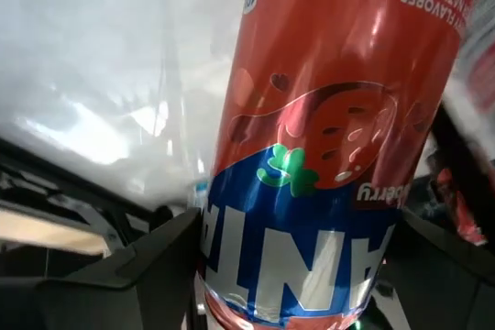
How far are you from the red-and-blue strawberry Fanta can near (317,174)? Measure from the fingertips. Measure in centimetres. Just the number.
4
